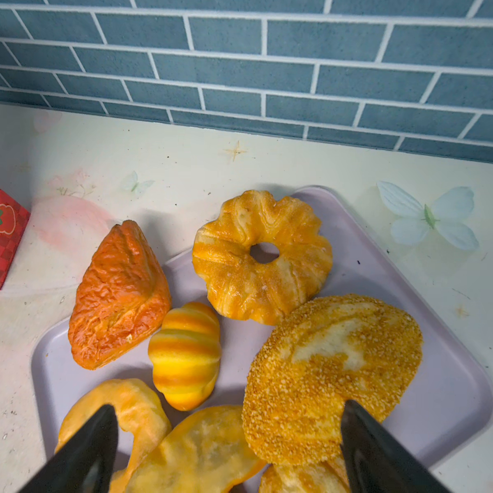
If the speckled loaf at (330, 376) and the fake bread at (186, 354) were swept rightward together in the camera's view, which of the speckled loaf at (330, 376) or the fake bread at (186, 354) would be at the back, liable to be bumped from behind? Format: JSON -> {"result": "the fake bread"}
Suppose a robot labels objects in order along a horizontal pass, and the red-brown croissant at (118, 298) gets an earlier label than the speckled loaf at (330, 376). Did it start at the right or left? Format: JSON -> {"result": "left"}
